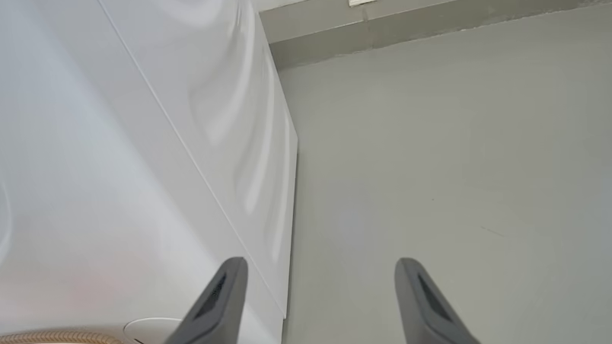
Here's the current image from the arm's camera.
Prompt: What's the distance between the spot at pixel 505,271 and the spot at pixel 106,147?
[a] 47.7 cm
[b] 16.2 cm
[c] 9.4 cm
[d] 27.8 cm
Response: [a] 47.7 cm

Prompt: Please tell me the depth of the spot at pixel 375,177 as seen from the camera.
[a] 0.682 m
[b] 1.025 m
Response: [a] 0.682 m

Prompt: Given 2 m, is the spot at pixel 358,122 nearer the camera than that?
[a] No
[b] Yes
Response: [b] Yes

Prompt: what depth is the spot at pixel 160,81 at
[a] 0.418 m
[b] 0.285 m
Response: [b] 0.285 m

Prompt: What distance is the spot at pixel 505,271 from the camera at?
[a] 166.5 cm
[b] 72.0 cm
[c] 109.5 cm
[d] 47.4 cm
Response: [d] 47.4 cm

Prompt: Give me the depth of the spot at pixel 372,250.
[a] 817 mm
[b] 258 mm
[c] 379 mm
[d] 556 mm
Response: [d] 556 mm

